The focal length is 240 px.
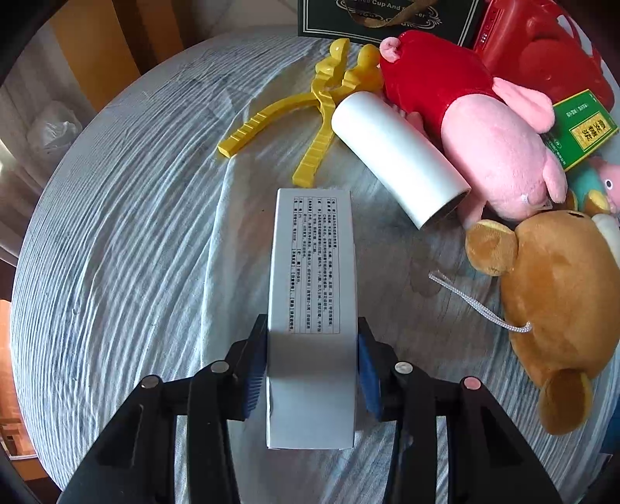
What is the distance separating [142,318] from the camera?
0.130 metres

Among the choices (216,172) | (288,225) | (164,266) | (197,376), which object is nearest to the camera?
(197,376)

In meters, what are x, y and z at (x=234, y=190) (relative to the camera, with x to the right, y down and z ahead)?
(-0.054, -0.051, 0.161)

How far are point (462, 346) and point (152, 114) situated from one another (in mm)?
385

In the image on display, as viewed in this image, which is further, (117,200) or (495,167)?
(117,200)

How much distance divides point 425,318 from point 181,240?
17.0 cm

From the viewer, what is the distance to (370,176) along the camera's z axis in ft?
0.556

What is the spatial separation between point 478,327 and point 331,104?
0.214 meters

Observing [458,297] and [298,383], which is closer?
[298,383]

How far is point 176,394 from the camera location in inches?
2.58

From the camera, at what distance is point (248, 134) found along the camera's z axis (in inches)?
6.68

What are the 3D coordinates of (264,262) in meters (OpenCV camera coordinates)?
(-0.027, 0.000, 0.145)

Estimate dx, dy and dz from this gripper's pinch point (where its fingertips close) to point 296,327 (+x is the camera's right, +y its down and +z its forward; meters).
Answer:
(-0.005, -0.006, -0.026)

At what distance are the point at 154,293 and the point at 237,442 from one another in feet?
0.361

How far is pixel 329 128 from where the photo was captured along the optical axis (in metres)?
0.171

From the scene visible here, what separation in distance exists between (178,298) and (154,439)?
0.342ft

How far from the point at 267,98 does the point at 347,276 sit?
208 millimetres

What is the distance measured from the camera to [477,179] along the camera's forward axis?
131 mm

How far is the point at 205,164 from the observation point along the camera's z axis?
0.562 feet

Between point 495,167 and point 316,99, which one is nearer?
point 495,167

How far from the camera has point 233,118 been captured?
0.622 feet

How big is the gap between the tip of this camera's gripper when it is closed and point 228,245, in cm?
7.1

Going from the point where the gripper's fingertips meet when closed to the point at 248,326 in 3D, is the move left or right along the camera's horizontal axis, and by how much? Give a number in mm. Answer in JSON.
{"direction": "left", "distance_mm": 34}

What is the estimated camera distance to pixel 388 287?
14.1 centimetres

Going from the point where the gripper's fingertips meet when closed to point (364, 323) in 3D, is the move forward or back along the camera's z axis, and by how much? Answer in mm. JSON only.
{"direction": "back", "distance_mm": 22}

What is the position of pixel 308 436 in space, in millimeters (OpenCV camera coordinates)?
(0, 78, 86)

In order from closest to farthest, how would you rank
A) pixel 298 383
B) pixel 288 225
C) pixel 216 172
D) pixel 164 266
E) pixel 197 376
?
pixel 197 376, pixel 298 383, pixel 288 225, pixel 164 266, pixel 216 172
